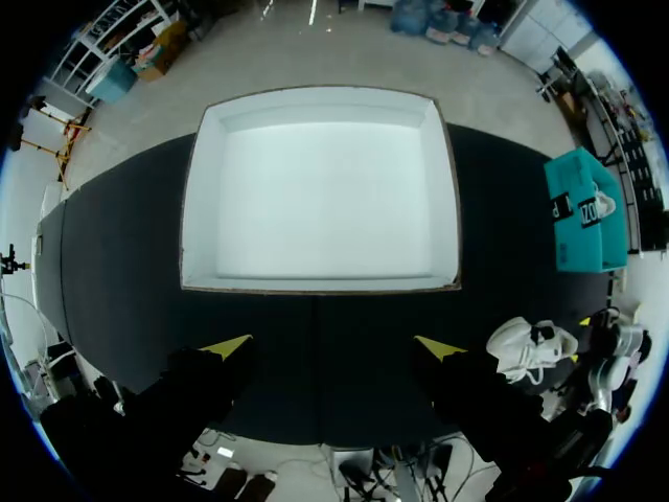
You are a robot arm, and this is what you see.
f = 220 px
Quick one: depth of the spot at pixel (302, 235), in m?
0.351 m.
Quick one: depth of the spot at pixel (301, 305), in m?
0.352 m.
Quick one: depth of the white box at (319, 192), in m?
0.351 m.
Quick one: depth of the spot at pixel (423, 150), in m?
0.343 m.
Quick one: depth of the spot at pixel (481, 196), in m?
0.350 m.
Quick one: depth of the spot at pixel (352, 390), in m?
0.350 m.
